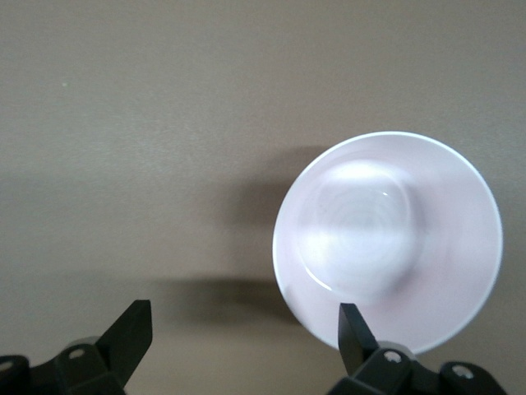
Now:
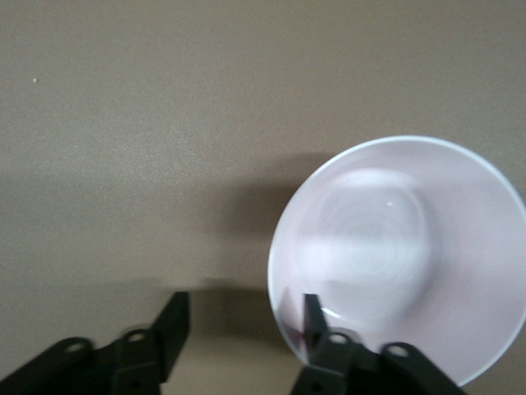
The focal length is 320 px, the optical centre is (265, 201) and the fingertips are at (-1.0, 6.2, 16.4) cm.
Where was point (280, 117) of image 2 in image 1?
[281, 115]
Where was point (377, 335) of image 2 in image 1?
[369, 307]
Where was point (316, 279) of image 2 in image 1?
[314, 259]
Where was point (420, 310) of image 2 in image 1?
[406, 285]
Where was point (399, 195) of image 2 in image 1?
[388, 184]
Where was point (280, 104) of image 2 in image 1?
[281, 104]
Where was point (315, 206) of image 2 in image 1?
[312, 194]
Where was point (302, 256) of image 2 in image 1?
[302, 239]
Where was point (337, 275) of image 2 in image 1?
[333, 255]
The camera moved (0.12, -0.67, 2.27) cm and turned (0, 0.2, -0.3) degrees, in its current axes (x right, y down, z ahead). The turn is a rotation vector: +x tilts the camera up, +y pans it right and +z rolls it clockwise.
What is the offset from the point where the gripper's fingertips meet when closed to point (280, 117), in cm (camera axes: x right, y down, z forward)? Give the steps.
In image 1: (281, 115)
Lens distortion: small
With the camera's turn undone = (281, 115) rotated by (0, -0.2, 0.3) degrees = (280, 115)
Shift in y = 115 - 117 = -2 px, too small to triangulate
Estimated depth ≈ 17.8 cm
Right of the camera = (x - centre x) · depth / focal length = (280 - 265) · 17.8 / 320 = 0.8 cm
Down from the camera = (y - centre y) · depth / focal length = (117 - 201) · 17.8 / 320 = -4.7 cm
Offset = (right, down, depth) - fingertips = (0.8, -4.7, 17.8) - (-1.0, 6.2, 16.4) = (1.8, -10.9, 1.4) cm
Between the fingers? no
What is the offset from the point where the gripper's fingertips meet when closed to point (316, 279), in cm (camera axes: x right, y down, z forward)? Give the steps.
In image 1: (314, 259)
Lens distortion: small
With the camera's turn undone = (314, 259) rotated by (0, -0.2, 0.3) degrees = (313, 259)
Shift in y = 259 - 279 = -20 px
Pixels from centre = 259 - 201 = 58 px
Depth = (focal length · move down - pixels from centre · move ahead) / shift = (320 · (-0.67) - 58 · 2.27) / (-20) = (-214.4 - 131.66) / (-20) = -346.06 / (-20) = 17.3 cm
Right of the camera = (x - centre x) · depth / focal length = (316 - 265) · 17.3 / 320 = 2.8 cm
Down from the camera = (y - centre y) · depth / focal length = (279 - 201) · 17.3 / 320 = 4.2 cm
Offset = (right, down, depth) - fingertips = (2.8, 4.2, 17.3) - (-1.0, 6.2, 16.4) = (3.8, -2.0, 0.9) cm
Between the fingers? no
